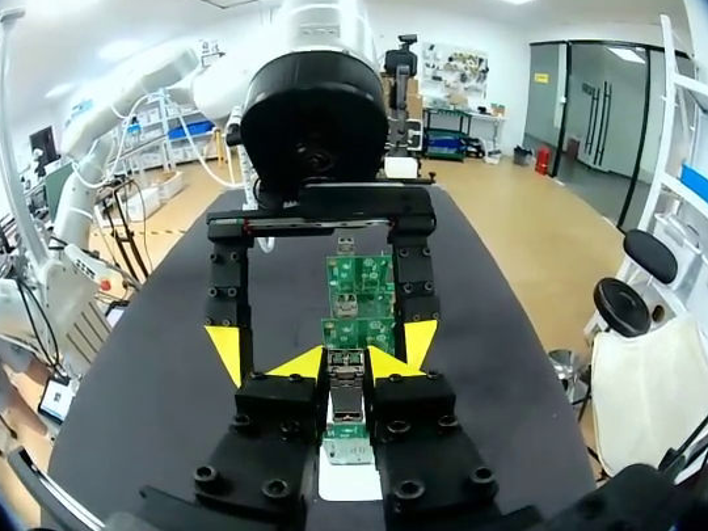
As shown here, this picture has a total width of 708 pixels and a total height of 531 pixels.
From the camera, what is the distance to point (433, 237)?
21.70 inches

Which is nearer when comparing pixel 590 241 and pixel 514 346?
pixel 514 346

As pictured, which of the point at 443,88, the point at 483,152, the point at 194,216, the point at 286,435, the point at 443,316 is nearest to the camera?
the point at 286,435

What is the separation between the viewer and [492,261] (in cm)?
47.9

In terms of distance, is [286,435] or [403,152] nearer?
[286,435]

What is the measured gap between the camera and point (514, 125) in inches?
148.20

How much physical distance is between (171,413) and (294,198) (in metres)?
0.30

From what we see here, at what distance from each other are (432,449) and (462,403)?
0.25 m

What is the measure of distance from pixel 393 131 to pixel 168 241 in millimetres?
2261

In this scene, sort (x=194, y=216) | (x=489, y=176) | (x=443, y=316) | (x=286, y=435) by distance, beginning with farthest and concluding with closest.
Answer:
(x=489, y=176)
(x=194, y=216)
(x=443, y=316)
(x=286, y=435)

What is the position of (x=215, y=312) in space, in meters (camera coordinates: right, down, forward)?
(-0.078, 0.028, 0.142)

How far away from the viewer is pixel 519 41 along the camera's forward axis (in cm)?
283.8

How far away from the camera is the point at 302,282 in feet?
1.47

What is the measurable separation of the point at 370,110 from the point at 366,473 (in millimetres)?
284

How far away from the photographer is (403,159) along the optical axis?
96.85 inches

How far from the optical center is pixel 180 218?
235.5 cm

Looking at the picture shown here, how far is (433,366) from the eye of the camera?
1.032 ft

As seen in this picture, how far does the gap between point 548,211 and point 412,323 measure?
3.10 meters

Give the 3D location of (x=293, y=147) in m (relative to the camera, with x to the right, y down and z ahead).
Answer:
(-0.027, -0.052, 0.113)

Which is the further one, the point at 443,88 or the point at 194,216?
the point at 443,88

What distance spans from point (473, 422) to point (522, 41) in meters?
5.43

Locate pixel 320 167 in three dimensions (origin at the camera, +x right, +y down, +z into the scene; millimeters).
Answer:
(-16, -46, 122)

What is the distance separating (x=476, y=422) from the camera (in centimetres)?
24.8
